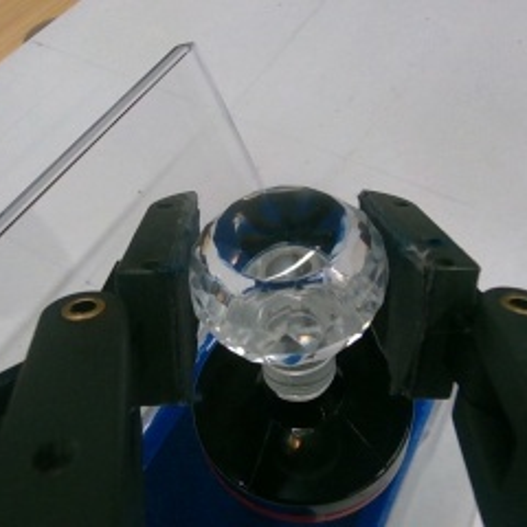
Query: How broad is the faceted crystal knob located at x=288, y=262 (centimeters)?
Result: 3.7 cm
